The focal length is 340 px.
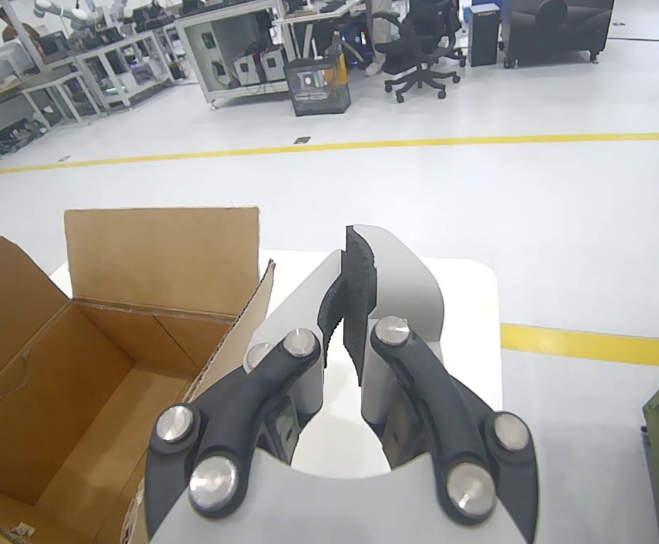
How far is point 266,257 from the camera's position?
27.32 inches

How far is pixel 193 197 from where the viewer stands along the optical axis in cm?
229.1

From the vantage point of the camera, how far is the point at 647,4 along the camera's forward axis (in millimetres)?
3341

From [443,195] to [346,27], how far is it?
2218mm

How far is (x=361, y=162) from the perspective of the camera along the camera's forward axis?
215.5 centimetres

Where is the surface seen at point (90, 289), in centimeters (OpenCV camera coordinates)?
(-31.5, 2.3, 45.7)

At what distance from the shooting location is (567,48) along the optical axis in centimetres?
253.9

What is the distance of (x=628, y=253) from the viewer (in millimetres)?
1203

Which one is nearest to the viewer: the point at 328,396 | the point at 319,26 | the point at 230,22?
the point at 328,396

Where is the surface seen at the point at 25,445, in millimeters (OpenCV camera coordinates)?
(-383, 219, 434)

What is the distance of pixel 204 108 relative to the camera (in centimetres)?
375.5

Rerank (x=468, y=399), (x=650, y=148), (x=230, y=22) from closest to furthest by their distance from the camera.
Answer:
(x=468, y=399), (x=650, y=148), (x=230, y=22)

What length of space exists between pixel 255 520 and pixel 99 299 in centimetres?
49.2

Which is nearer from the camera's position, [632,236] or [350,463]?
[350,463]

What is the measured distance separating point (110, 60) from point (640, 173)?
5.75 metres

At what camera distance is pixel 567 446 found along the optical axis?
844 mm

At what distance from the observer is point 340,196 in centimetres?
193.2

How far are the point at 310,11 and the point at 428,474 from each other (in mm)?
3415

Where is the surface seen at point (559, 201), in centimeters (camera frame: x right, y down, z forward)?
(106.6, -32.6, 149.0)

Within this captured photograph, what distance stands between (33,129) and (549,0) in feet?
20.23

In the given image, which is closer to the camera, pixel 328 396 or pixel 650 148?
pixel 328 396

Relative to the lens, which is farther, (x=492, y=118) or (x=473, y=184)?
(x=492, y=118)

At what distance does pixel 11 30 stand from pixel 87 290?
621.0 cm
